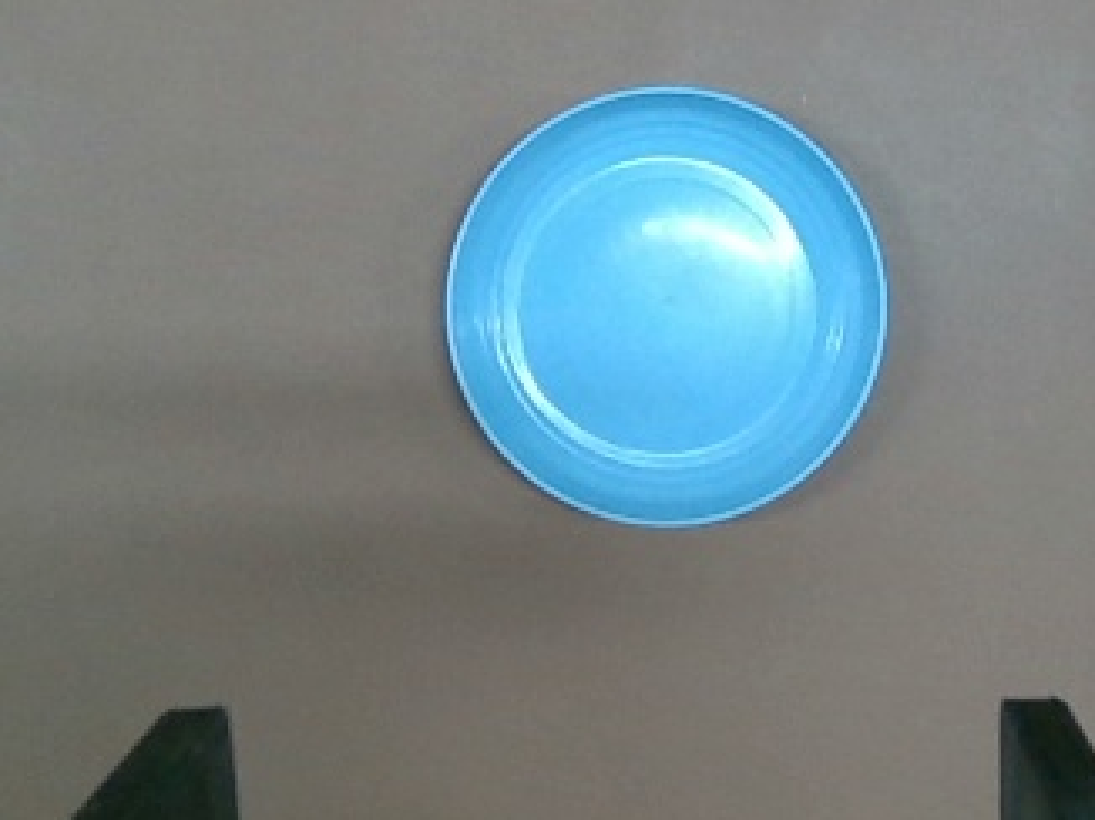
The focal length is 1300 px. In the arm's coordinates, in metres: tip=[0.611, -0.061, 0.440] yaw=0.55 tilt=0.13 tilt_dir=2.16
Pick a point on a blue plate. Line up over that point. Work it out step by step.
Blue plate: at (666, 290)
Where the gripper would land: (679, 389)
Error right in the picture ≈ -0.005 m
Error up in the picture ≈ 0.045 m
Picture right, in the arm's axes = (cos(yaw), sin(yaw)) = (cos(0.55), sin(0.55)) = (0.853, 0.523)
Picture up, in the arm's axes = (-sin(yaw), cos(yaw)) = (-0.523, 0.853)
Move = error right × picture right + error up × picture up = -0.005 × (0.853, 0.523) + 0.045 × (-0.523, 0.853) = (-0.028, 0.036) m
Target = tip + move = (0.611, -0.061) + (-0.028, 0.036) = (0.583, -0.025) m
Distance to move = √((-0.028)² + 0.036²) = 0.046 m
Lined up to begin with (within 0.02 m)? 0.046 ≥ 0.02, so no
